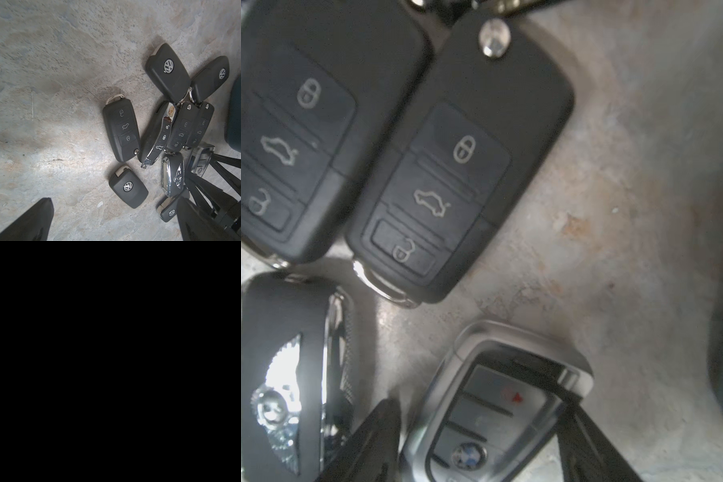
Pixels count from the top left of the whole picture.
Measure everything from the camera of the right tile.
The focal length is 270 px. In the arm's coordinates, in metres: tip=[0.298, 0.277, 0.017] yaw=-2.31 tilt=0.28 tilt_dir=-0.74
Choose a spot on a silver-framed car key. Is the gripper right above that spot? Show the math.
Silver-framed car key: at (489, 392)
Spot straight below the gripper: (478, 405)
Error right in the image ≈ 0.003 m
Error up in the image ≈ 0.011 m
Image right, in the arm's axes = (cos(yaw), sin(yaw)) = (cos(-2.31), sin(-2.31)) = (-0.674, -0.739)
Image up, in the arm's axes = (-sin(yaw), cos(yaw)) = (0.739, -0.674)
Move = error right × image right + error up × image up = 0.003 × (-0.674, -0.739) + 0.011 × (0.739, -0.674) = (0.006, -0.010) m
New position = tip + move = (0.298, 0.277) + (0.006, -0.010) = (0.304, 0.267) m
Length of the move = √(0.006² + (-0.010)²) = 0.012 m
Lined up (within 0.02 m)? 0.012 < 0.02, so yes
